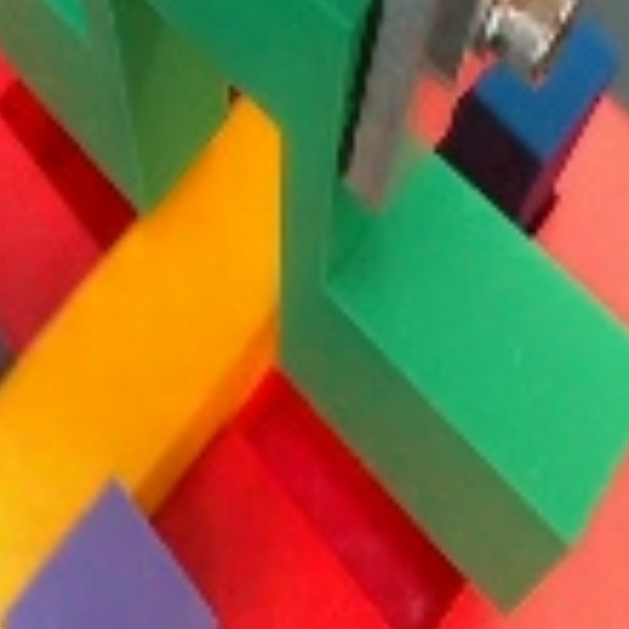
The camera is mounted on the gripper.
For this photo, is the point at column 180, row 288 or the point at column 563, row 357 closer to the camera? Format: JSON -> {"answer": "point at column 563, row 357"}
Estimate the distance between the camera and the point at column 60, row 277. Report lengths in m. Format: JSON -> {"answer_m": 0.243}
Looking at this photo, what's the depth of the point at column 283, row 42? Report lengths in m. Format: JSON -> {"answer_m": 0.131}
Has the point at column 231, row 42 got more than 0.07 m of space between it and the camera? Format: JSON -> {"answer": true}
